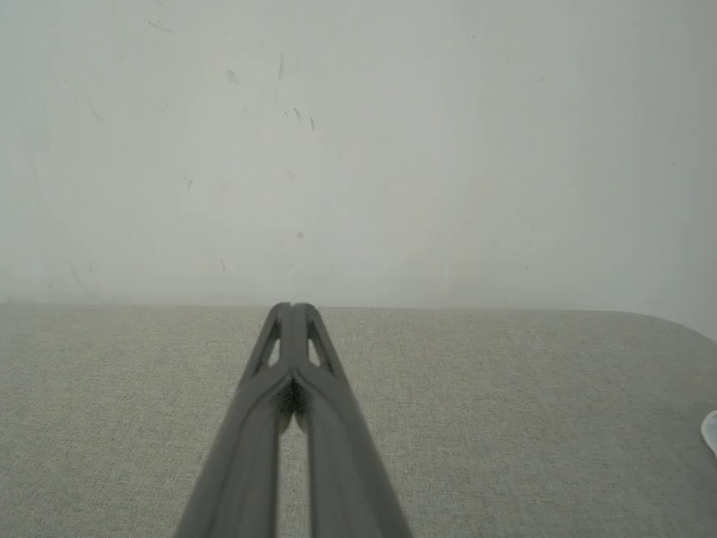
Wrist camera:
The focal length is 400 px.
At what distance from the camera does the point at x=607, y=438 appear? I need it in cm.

29 centimeters.

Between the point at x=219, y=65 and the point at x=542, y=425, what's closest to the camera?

The point at x=542, y=425.

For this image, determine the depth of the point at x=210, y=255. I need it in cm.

59 centimeters.

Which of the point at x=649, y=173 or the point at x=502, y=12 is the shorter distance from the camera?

The point at x=502, y=12.

